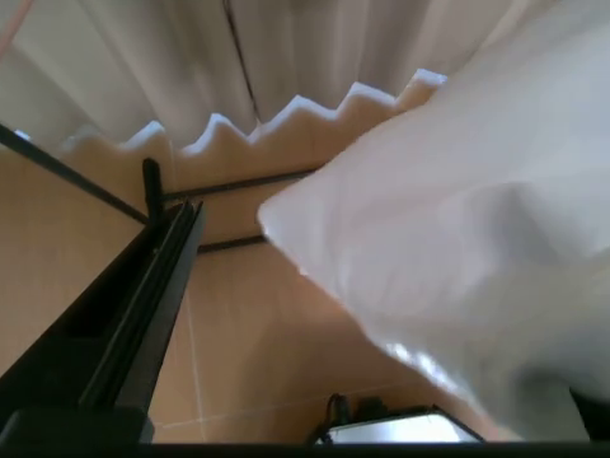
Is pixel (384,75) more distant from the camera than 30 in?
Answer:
Yes.
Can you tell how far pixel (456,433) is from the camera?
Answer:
31.4 in.
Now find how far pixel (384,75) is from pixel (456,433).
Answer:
34.7 in.
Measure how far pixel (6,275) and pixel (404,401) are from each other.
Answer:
43.6 in.
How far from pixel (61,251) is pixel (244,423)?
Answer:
26.6 in.
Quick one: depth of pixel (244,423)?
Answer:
41.4 in.
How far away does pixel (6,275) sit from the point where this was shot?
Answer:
45.2 in.
